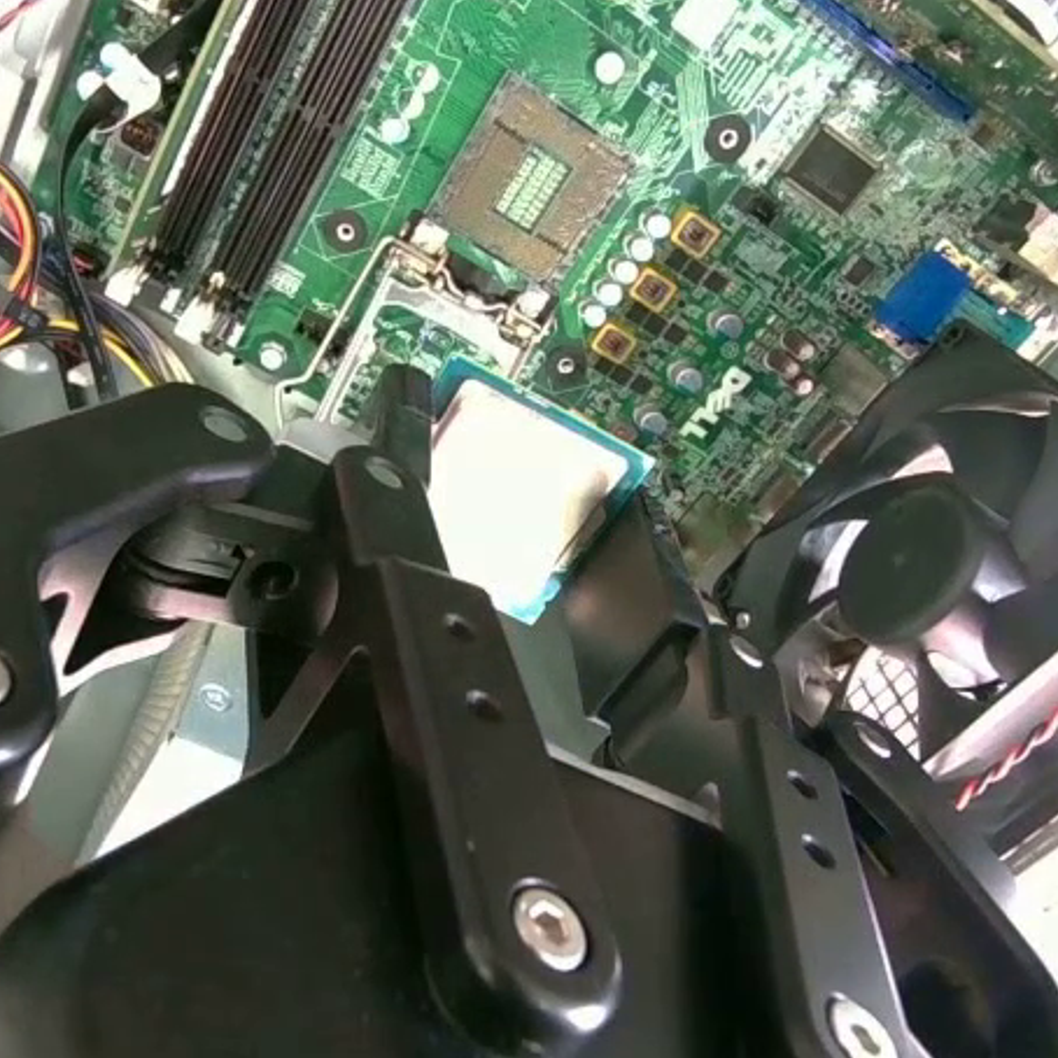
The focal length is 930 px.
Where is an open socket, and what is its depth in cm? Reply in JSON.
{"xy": [523, 185], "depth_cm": 24.9}
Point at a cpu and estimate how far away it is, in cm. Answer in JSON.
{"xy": [523, 495], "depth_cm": 15.3}
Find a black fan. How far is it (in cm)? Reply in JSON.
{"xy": [937, 567], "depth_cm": 18.8}
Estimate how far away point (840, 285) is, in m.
0.266
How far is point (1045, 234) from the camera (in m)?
0.234
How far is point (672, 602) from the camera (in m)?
0.129
